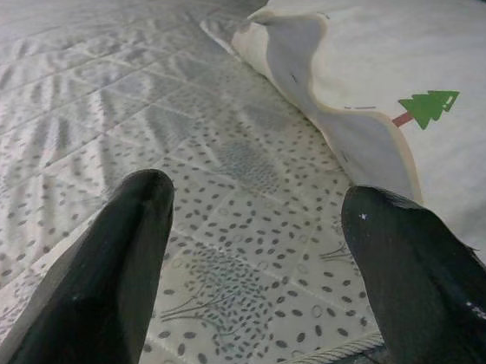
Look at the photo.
A straight line from the spot at (58,227) to the pillow located at (372,68) would be 14.1 inches long.
Judging by eye, the pillow located at (372,68) is 15.1 inches from the camera.
In the depth comparison of the spot at (403,250) and the spot at (148,358), the closer one is the spot at (403,250).
